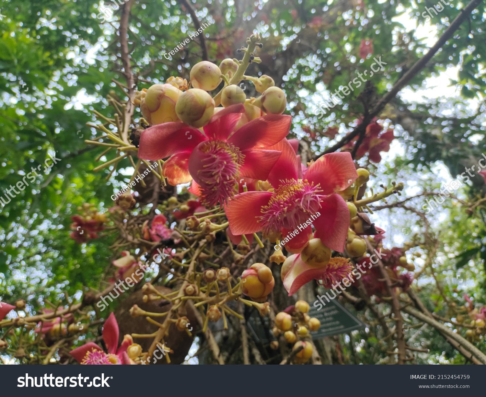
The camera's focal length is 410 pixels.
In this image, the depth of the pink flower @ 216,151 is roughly 280 mm.
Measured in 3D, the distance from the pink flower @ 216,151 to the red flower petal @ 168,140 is 33 mm.
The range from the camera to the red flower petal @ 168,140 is 274 mm.
